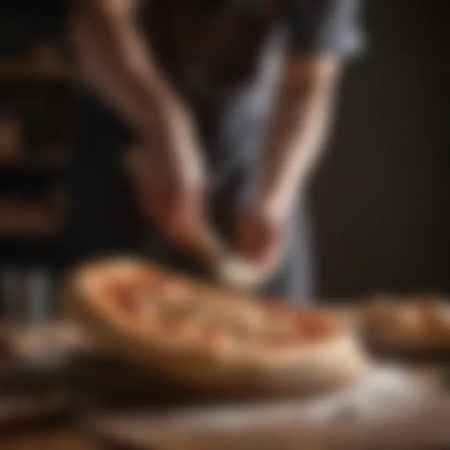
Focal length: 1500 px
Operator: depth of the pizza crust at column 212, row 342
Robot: ~1.54 m
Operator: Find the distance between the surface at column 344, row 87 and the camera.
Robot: ~2.13 m
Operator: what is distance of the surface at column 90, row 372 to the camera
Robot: ~1.57 m
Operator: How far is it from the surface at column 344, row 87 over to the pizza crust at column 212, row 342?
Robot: ~0.69 m
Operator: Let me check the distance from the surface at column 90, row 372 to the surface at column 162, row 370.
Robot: ~0.09 m
